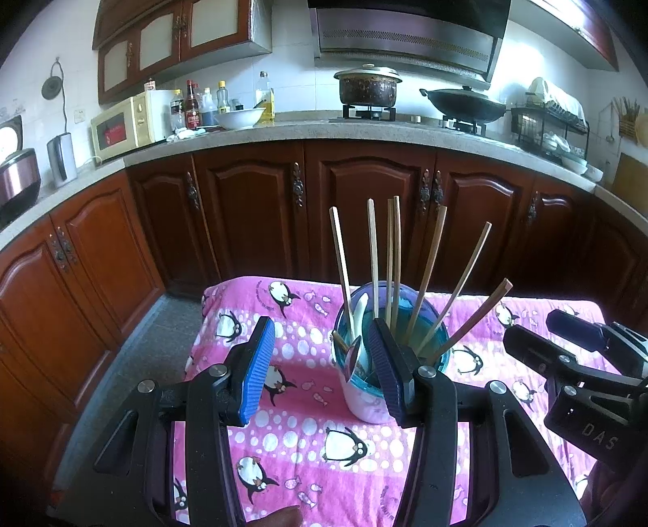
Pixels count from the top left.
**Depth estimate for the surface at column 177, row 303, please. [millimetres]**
1152 mm

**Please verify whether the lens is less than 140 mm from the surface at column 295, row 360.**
no

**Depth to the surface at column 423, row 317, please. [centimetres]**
25.8 cm

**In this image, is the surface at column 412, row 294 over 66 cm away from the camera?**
no

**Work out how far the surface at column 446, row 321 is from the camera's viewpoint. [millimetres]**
352 mm

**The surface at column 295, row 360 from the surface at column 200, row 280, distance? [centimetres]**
88.9 cm

